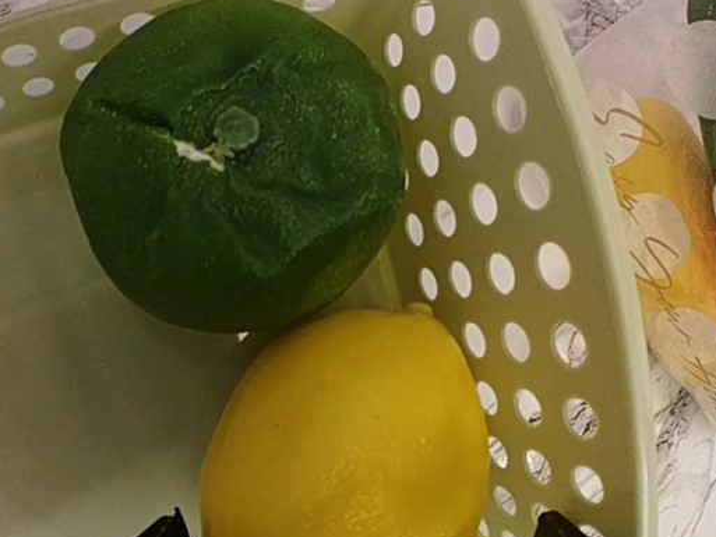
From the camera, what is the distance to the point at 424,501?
3.26 inches

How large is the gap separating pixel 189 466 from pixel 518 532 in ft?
0.301

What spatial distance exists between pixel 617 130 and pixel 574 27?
9.1cm

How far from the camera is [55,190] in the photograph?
0.114 metres

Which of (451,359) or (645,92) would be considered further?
(645,92)

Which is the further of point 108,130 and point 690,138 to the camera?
point 690,138

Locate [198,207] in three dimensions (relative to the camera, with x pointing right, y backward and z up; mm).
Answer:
(-26, -75, 10)

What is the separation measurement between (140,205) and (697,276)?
0.509ft

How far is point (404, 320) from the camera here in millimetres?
98

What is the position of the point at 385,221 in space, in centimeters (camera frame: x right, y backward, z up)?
(0.5, -9.1, 0.9)

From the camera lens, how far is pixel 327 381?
0.085 meters

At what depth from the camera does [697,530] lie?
0.631 ft

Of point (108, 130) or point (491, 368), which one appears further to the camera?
point (491, 368)

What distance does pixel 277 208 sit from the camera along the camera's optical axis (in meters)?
0.078

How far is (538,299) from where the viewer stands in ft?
0.279

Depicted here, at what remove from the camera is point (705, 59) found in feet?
0.321

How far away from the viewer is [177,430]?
0.119 metres

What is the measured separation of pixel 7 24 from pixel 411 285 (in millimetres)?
120

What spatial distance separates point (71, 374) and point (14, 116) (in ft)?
0.244

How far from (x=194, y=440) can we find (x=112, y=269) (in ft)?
0.203

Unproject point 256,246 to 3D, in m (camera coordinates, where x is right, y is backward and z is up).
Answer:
(-0.017, -0.078, 0.004)

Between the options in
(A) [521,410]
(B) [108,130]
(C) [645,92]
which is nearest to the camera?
(B) [108,130]

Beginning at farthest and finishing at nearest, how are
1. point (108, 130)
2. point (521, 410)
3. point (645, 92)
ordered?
point (645, 92) → point (521, 410) → point (108, 130)
